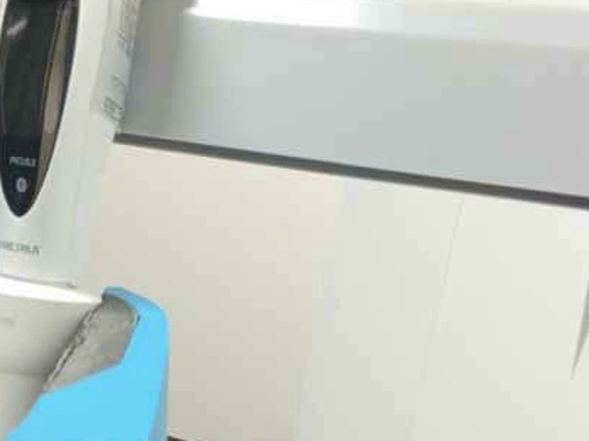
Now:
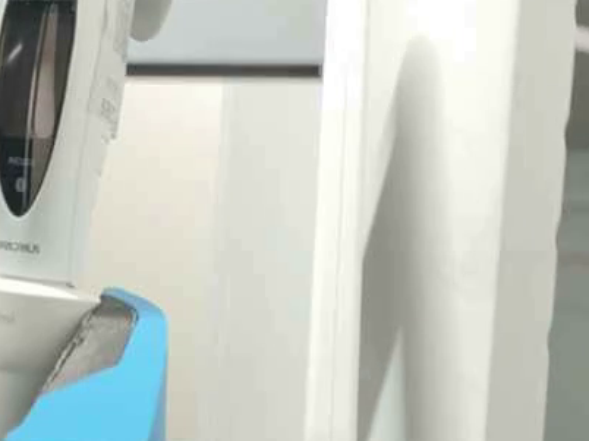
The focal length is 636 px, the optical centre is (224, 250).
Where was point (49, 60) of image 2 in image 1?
moved
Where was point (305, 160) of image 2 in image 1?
[500, 248]
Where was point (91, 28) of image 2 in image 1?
moved
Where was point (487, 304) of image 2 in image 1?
out of view
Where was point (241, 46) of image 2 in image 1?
[474, 147]
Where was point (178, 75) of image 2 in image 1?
[348, 176]
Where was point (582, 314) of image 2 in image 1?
out of view
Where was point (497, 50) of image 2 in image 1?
out of view
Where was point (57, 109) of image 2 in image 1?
moved
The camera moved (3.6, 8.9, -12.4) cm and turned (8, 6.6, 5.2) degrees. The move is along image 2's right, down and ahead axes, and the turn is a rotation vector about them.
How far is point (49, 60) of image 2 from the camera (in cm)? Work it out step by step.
Match in image 1: it moved, so can't triangulate
Estimated depth ≈ 12.2 cm
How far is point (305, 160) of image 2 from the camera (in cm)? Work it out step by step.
Match in image 1: (500, 248)
Lens distortion: small
Without the rotation = (500, 248) rotated by (-8, -6.6, -5.2) degrees = (421, 315)
Shift in y = 315 − 160 = 155 px
Pixels from centre = 315 − 250 = 65 px
Depth = (focal length × move down − pixels from centre × move ahead) ÷ shift = (636 × 8.9 − 65 × (-12.4)) ÷ 155 = (5660.4 − (-806)) ÷ 155 = 6466.4 ÷ 155 = 41.7 cm
